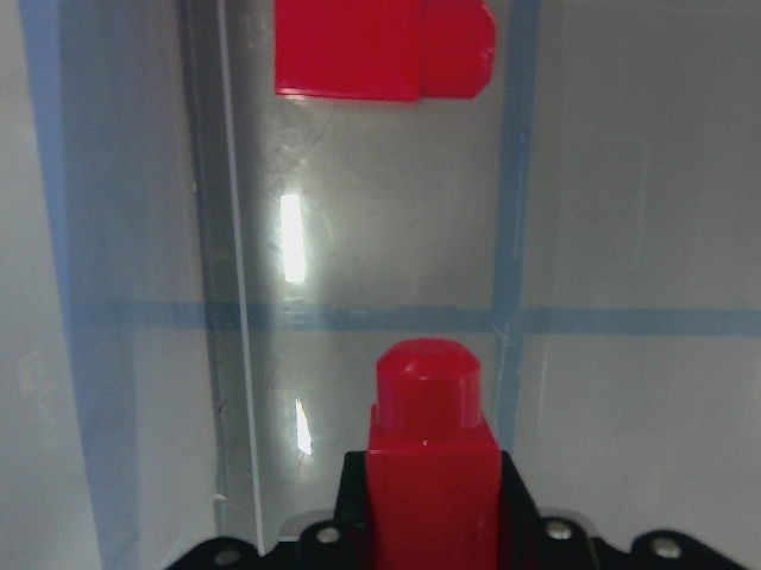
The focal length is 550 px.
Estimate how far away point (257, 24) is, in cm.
17.0
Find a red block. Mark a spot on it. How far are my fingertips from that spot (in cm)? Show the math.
Where the fingertips would meet: at (426, 484), depth ≈ 16.0 cm
Red block: at (434, 474), depth ≈ 12.8 cm
Ahead = object depth − fingertip depth = 12.8 − 16.0 = -3.2 cm
Right of the fingertips ≈ -0.1 cm
Down from the fingertips ≈ -1.4 cm
Distance = √(ahead² + right² + down²) = √((-3.2)² + (-0.1)² + (-1.4)²) = 3.5 cm
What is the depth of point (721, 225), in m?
0.185
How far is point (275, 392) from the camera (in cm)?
20.0
